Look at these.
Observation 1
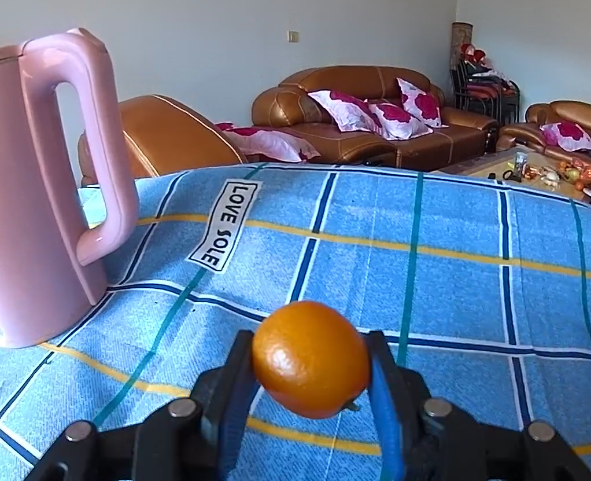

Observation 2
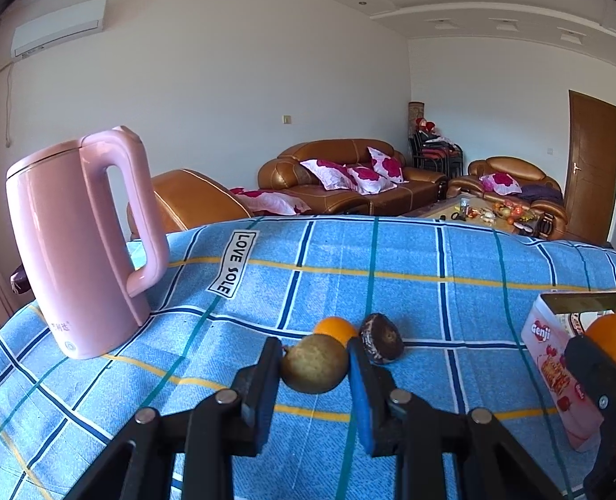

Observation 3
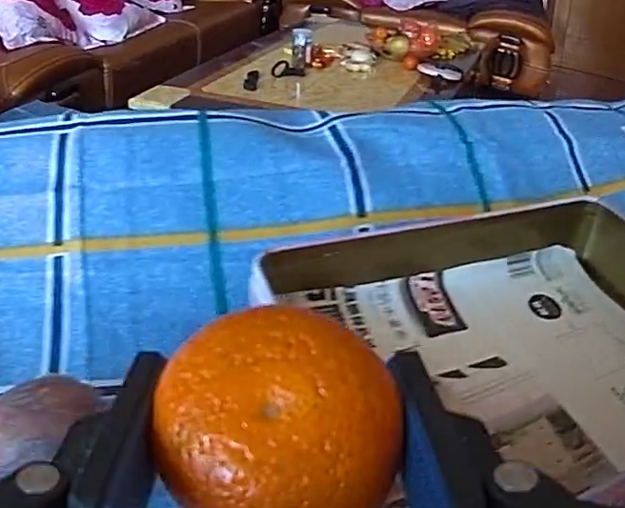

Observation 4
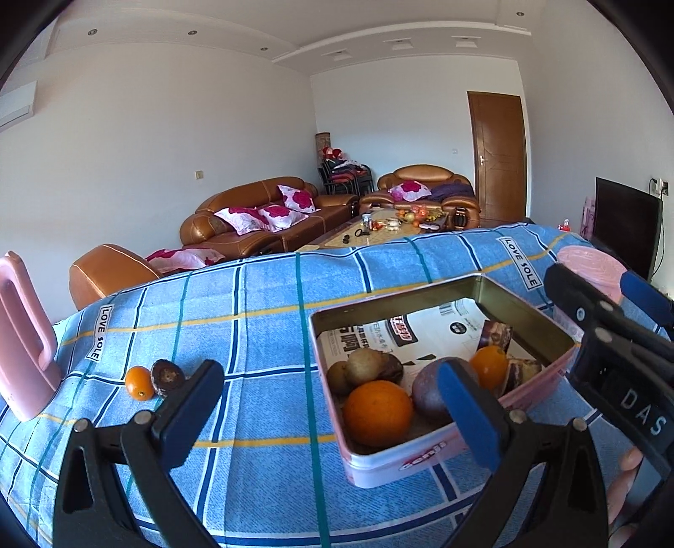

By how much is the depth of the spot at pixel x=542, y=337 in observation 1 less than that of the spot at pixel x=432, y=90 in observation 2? 3248 mm
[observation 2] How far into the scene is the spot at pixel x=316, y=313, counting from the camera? Approx. 255 mm
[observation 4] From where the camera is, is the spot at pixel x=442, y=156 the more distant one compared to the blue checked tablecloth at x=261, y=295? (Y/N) Y
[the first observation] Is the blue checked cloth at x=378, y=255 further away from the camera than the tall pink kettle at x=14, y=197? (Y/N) Y
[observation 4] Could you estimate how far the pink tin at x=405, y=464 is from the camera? Approx. 114 mm
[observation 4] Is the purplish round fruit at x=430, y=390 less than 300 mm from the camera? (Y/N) Y
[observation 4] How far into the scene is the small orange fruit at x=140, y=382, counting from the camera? Approx. 190 mm
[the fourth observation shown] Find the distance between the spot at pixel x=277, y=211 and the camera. Approx. 2411 mm
